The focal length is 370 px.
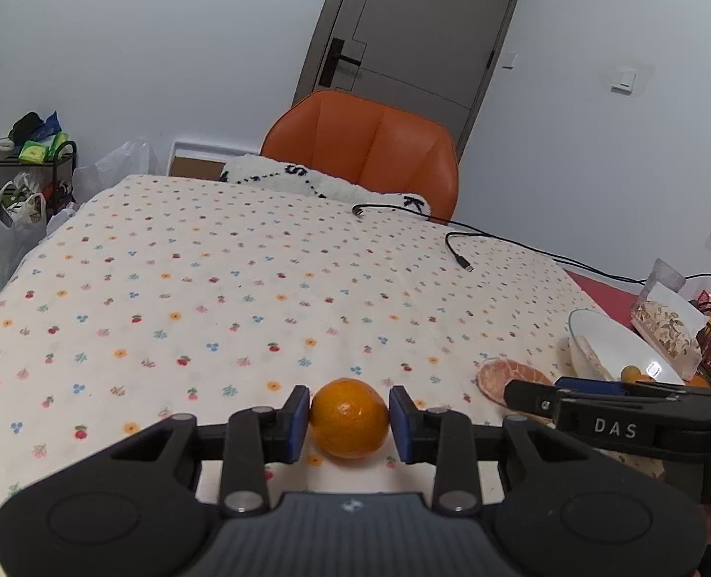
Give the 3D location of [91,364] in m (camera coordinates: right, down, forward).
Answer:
(-0.142, 0.039, 0.156)

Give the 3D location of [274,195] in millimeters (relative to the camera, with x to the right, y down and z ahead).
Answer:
(-103, -121, 455)

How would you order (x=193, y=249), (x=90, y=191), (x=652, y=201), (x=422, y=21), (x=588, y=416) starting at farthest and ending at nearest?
(x=422, y=21), (x=90, y=191), (x=652, y=201), (x=193, y=249), (x=588, y=416)

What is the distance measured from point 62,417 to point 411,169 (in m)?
0.85

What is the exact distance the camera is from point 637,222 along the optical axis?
0.83 meters

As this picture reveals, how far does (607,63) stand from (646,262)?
747 millimetres

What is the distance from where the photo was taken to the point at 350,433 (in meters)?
0.14

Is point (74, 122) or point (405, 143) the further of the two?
point (74, 122)

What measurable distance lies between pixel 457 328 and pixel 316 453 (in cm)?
18.2

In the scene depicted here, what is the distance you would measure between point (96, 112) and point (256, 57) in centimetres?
77.1

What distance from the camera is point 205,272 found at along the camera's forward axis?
261 millimetres

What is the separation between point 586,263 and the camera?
3.325 feet

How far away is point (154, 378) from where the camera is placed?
0.543 feet

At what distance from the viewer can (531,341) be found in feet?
1.07

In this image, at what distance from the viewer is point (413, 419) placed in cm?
11.1

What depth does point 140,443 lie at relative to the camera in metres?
0.08

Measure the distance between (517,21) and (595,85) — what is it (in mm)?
713

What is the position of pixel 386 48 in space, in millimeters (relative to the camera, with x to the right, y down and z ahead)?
(143, -1089, 1393)

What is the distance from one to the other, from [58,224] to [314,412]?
1400mm

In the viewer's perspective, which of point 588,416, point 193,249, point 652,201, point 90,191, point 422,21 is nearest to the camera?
point 588,416

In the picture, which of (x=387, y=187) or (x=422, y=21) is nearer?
(x=387, y=187)

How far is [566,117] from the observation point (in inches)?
43.48

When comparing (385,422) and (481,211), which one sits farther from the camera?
(481,211)
